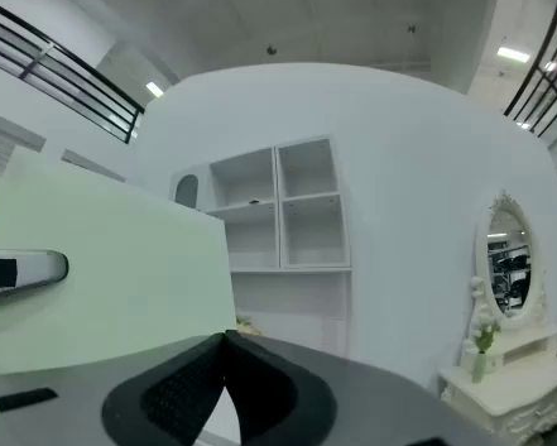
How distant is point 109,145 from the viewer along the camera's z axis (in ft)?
4.766

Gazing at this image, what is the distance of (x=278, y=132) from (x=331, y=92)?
0.530m

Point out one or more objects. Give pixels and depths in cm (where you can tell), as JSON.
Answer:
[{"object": "shelf", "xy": [279, 214], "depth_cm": 86.5}, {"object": "slab", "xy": [101, 278]}]

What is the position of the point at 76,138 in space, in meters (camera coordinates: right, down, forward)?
(-1.830, -0.875, 1.089)

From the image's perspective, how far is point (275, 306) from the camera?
0.960m

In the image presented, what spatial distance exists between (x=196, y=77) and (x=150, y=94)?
1974mm

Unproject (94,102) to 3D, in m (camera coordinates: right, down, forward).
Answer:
(-2.044, -1.512, 1.379)

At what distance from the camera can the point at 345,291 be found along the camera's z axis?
0.922 m

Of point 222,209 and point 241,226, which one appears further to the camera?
point 241,226

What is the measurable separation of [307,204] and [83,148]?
207.1cm

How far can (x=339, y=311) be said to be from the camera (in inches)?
35.34

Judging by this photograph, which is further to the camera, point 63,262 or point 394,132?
point 394,132

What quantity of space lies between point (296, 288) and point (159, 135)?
78.04 inches

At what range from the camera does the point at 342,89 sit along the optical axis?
1.318m

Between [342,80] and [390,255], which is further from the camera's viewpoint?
[342,80]

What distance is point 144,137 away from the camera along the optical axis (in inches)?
70.11

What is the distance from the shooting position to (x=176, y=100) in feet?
6.031

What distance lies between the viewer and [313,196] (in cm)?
85.3
